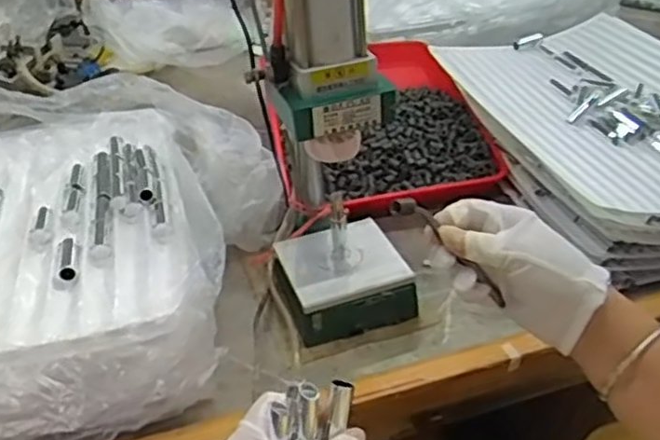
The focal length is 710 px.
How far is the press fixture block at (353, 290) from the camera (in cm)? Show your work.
Endpoints: (282, 301), (409, 265)
Physical size: about 14.3 cm
Size in pixels = sqrt((409 - 282)^2 + (301 - 265)^2) = 132 px
Distance from the camera = focal length * physical size / size in pixels = 710 * 14.3 / 132 = 76.9 cm
